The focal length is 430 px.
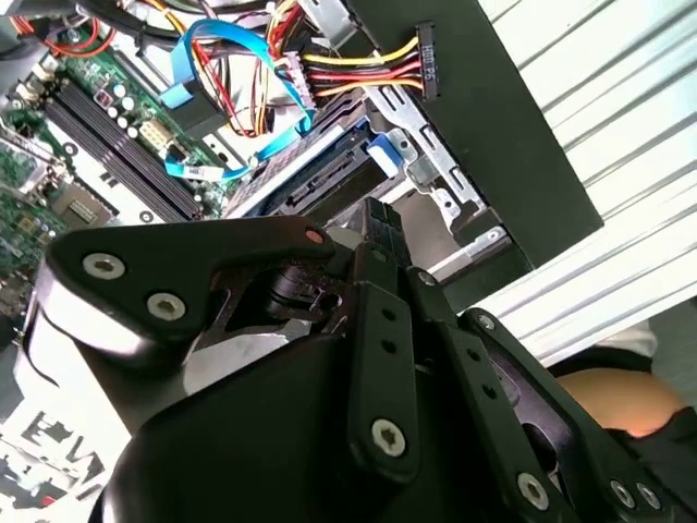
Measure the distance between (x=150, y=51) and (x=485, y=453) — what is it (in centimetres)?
34.0

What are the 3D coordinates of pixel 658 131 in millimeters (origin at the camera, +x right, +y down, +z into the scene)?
(247, -102, 339)

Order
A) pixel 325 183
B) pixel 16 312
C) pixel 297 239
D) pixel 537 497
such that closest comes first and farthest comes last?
pixel 537 497, pixel 297 239, pixel 325 183, pixel 16 312

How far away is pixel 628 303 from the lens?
0.423m

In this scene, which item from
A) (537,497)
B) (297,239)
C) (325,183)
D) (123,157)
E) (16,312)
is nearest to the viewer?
(537,497)

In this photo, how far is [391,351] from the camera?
85 millimetres

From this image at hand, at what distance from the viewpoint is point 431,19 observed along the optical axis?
0.150 meters

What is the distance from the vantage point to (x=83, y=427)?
0.237ft

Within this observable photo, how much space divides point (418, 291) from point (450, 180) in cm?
8.2

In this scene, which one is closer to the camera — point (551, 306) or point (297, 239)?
point (297, 239)

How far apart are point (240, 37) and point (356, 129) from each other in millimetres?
67

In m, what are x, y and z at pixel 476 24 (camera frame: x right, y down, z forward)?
(0.046, -0.083, 0.150)

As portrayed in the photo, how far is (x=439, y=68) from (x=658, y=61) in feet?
0.851

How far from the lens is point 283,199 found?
0.692 feet

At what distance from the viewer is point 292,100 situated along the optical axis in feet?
1.042

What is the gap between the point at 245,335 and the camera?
0.107m

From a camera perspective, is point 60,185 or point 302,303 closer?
point 302,303

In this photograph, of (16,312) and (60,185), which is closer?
(60,185)

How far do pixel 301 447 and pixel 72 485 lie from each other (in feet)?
1.337

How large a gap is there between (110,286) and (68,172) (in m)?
0.338

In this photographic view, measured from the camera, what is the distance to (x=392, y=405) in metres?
0.071

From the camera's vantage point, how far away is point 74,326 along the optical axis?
6.7 cm

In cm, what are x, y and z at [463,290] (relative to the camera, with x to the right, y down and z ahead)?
(5.6, 1.5, 20.7)
